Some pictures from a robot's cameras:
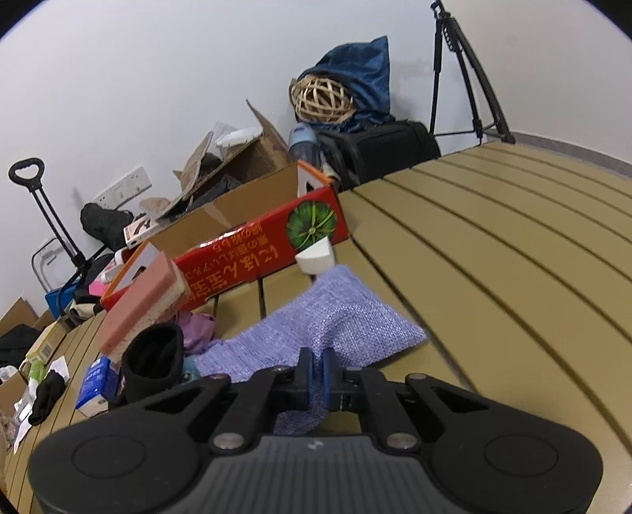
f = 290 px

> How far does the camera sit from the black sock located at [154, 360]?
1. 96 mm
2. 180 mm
2. 180 mm
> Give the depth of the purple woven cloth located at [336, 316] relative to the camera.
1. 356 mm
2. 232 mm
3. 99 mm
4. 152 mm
4. 152 mm
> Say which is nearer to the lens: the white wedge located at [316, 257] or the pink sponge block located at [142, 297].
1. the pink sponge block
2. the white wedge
1. the pink sponge block
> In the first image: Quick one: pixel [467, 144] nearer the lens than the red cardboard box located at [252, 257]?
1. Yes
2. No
2. No
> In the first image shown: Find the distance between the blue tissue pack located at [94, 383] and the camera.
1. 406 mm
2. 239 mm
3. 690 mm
2. 239 mm
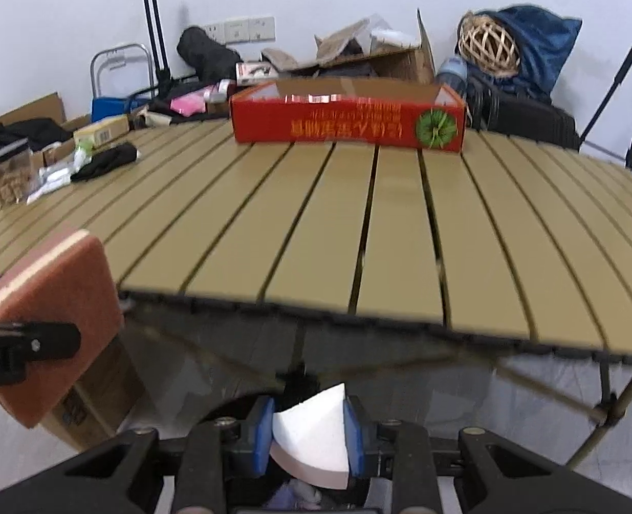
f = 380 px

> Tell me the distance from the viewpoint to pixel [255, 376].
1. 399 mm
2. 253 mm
1. 399 mm
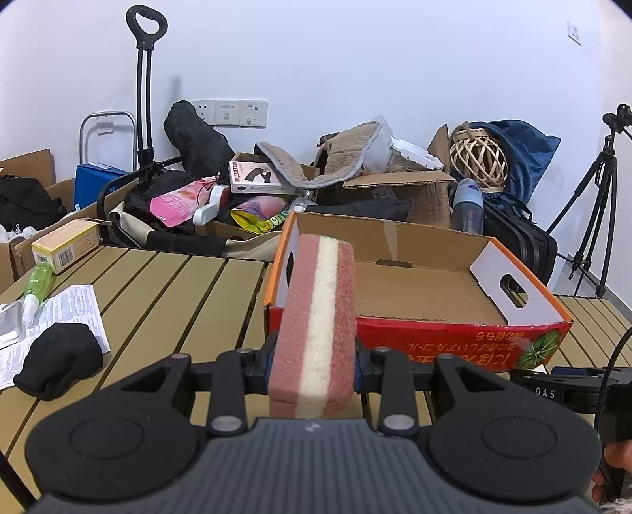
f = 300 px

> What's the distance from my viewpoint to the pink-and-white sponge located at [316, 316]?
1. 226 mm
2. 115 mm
2. 115 mm
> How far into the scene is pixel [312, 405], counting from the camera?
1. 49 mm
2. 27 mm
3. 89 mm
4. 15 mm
3. 89 mm
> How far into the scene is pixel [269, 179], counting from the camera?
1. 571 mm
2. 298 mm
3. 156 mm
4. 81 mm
1. 571 mm
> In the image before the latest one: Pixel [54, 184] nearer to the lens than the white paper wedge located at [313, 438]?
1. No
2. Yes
1. No
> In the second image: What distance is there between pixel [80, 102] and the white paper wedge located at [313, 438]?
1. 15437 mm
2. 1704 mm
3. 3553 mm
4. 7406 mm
2. 1704 mm
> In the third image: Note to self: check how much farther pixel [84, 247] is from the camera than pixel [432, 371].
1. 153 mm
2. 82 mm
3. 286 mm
3. 286 mm
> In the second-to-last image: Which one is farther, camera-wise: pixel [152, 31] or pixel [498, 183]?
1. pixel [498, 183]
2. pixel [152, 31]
2. pixel [152, 31]
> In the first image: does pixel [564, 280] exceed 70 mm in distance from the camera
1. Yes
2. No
1. Yes
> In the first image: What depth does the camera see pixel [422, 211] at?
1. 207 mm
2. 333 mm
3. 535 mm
2. 333 mm
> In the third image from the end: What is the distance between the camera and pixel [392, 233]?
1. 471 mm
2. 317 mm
2. 317 mm
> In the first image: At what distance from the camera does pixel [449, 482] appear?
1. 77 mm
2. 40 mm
2. 40 mm
